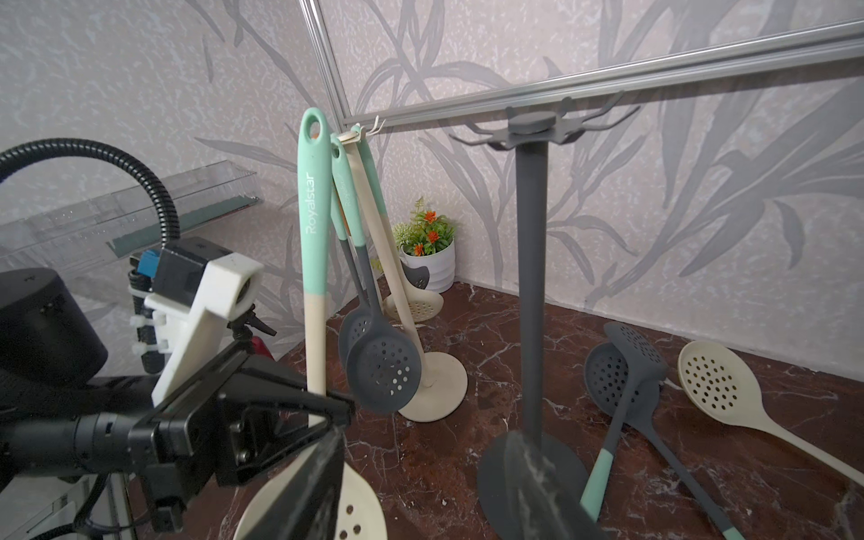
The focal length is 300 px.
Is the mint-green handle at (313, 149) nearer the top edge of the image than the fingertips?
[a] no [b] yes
[b]
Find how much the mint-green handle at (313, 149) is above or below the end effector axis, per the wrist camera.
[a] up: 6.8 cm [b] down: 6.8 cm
[a]
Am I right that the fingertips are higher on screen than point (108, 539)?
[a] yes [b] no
[a]
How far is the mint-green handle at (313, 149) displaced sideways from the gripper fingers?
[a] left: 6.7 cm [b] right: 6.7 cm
[a]
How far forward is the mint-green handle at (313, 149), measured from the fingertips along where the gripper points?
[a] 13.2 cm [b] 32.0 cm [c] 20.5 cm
[a]
